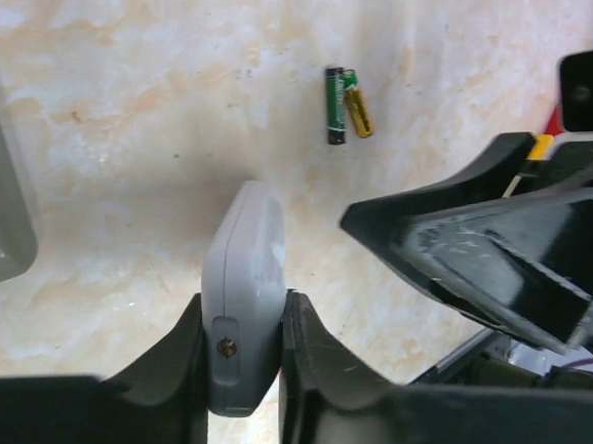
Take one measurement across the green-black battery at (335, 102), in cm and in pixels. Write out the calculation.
Actual span: about 4.2 cm
Endpoints: (334, 68), (337, 145)
Span in pixels = sqrt((337 - 334)^2 + (145 - 68)^2) = 77 px
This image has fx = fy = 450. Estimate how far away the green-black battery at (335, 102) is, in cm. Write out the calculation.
Depth = focal length * actual span / span in pixels = 450 * 4.2 / 77 = 24.5 cm
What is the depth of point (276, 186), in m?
0.24
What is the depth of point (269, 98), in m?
0.23
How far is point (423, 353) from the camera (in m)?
0.42
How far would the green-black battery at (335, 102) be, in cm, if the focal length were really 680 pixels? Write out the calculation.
Depth = focal length * actual span / span in pixels = 680 * 4.2 / 77 = 37.1 cm
